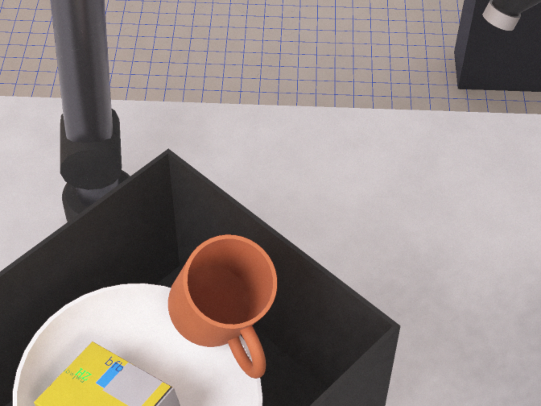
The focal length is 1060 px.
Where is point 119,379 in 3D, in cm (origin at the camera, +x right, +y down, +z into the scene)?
(-11.6, 13.6, 81.5)

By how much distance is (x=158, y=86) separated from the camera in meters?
2.387

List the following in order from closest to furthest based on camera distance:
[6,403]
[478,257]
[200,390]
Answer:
[200,390] → [6,403] → [478,257]

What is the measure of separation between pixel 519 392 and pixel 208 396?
0.957 feet

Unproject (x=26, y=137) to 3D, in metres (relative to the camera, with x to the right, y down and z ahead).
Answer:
(-0.267, -0.072, 1.154)

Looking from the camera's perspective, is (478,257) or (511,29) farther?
(478,257)

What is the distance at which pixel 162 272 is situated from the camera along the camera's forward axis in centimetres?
102.6

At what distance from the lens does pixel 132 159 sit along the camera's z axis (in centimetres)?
113.5

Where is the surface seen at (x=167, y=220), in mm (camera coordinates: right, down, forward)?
(-96, 16, 977)

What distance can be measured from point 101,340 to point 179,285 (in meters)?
0.128

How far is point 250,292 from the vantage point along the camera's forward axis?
862mm

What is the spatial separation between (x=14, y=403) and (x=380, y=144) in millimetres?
515

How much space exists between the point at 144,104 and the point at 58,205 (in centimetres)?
16.5

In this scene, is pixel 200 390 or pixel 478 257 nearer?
pixel 200 390

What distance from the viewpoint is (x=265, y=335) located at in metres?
0.993

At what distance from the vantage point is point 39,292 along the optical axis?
88.7cm

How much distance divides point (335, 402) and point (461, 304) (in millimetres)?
272

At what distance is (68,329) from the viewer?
0.860 m

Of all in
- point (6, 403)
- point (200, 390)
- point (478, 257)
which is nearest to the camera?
point (200, 390)

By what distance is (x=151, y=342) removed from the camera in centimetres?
88.9

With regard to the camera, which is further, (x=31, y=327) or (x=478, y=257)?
(x=478, y=257)

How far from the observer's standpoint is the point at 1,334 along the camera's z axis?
34.59 inches

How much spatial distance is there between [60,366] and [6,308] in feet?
0.215
